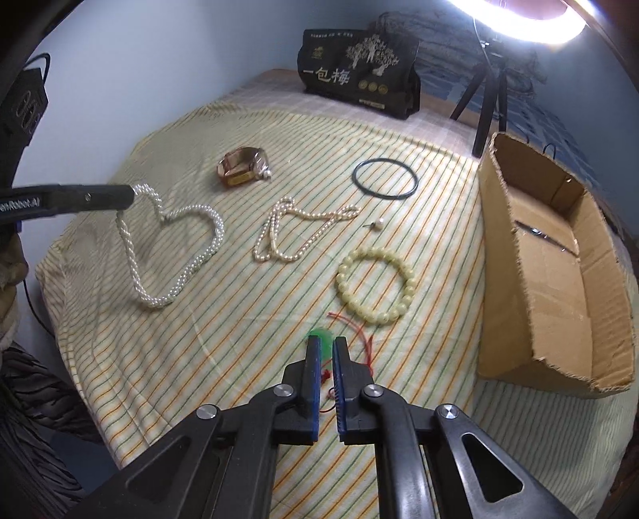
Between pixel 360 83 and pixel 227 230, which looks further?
pixel 360 83

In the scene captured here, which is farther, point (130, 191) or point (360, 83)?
point (360, 83)

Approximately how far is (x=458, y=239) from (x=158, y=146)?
47.7 centimetres

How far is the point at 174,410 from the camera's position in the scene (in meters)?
0.138

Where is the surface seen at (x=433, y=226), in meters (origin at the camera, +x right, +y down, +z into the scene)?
(0.100, -0.046, 0.202)

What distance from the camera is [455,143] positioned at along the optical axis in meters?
0.283

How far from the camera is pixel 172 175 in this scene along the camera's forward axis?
0.268 m

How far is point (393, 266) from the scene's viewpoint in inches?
7.27

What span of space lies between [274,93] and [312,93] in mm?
82

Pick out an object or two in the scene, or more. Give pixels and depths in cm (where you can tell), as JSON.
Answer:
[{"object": "open cardboard box", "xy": [555, 256]}, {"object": "green pendant", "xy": [322, 337]}, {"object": "pale bead bracelet", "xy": [378, 284]}, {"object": "small pearl stud", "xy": [376, 224], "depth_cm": 20.1}, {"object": "black ring", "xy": [385, 178]}, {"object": "black bag", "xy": [360, 76], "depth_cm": 30.0}]

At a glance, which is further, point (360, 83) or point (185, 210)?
point (360, 83)

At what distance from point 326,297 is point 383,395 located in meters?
0.106

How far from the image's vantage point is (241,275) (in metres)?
0.190

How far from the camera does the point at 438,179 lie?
234mm

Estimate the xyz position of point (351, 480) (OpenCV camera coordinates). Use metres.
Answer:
(0.018, 0.126, 0.113)

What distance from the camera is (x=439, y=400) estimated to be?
13.4 cm

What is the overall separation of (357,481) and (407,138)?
0.360m

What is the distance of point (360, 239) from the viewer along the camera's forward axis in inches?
7.79
